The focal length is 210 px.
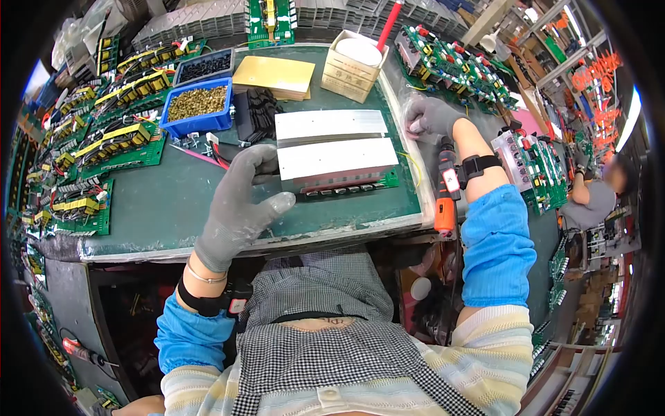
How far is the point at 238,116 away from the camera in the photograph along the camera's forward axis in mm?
361

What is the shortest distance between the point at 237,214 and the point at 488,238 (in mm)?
319

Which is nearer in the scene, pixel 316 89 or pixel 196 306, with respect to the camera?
pixel 196 306

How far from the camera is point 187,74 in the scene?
334mm

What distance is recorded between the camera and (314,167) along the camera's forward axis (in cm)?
27.8

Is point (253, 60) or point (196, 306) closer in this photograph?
point (196, 306)

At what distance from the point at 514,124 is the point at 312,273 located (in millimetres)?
697

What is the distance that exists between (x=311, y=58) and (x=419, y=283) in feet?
2.773

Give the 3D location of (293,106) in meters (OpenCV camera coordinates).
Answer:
(-0.076, -0.202, 0.399)

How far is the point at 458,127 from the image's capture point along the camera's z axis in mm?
293

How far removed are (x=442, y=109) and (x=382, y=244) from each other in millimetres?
608

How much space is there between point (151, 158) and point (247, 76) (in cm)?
26.3

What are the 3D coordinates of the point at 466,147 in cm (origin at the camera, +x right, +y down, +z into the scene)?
(21.8, -9.3, 28.3)

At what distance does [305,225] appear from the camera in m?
0.344

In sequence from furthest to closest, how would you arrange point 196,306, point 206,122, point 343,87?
point 343,87
point 206,122
point 196,306

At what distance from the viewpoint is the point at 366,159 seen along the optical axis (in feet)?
0.960

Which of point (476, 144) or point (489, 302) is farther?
point (476, 144)

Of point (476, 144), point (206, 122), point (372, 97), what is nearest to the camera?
point (476, 144)

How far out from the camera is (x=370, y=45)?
1.156ft

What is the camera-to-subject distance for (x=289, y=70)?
0.380 m

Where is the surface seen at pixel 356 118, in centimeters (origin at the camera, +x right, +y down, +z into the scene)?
(3.9, -13.3, 30.9)

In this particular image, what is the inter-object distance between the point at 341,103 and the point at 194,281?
0.426 m

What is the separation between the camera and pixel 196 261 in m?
0.227
